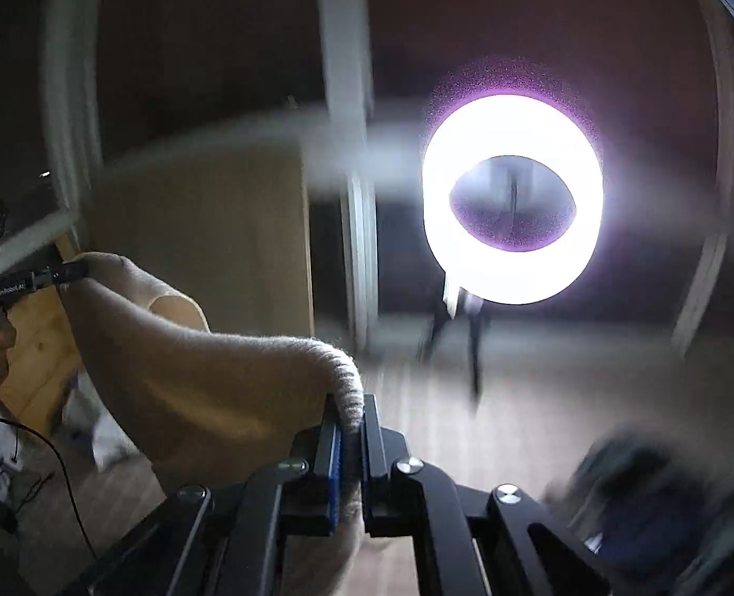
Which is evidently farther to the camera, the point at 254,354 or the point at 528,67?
the point at 528,67

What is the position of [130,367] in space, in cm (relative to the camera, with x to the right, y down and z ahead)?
(-11.6, 3.3, 12.6)

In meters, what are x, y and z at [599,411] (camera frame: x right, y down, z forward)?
(0.500, 0.228, 0.529)

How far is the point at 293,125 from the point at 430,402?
57.5 cm

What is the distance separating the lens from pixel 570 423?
516mm

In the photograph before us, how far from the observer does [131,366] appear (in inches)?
4.95

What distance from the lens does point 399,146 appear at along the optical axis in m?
0.54

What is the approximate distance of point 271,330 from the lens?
0.58 metres

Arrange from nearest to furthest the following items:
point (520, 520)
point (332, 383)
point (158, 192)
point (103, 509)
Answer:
point (520, 520) → point (332, 383) → point (103, 509) → point (158, 192)

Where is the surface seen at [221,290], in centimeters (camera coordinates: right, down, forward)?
(-27.1, -1.6, 56.5)

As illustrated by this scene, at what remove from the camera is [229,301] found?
570 mm

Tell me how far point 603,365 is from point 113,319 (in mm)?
909

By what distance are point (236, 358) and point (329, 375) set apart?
40 millimetres

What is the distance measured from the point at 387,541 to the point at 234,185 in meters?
0.60

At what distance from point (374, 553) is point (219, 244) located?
1.820 ft

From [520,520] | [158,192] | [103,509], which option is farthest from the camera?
[158,192]

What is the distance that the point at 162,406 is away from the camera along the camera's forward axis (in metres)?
0.12

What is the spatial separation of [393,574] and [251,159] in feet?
2.17

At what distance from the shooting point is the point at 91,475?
35.8 cm

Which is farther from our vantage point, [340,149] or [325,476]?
[340,149]

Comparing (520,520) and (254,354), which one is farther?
(254,354)

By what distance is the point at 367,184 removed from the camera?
0.57 metres

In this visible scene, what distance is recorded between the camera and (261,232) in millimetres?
529
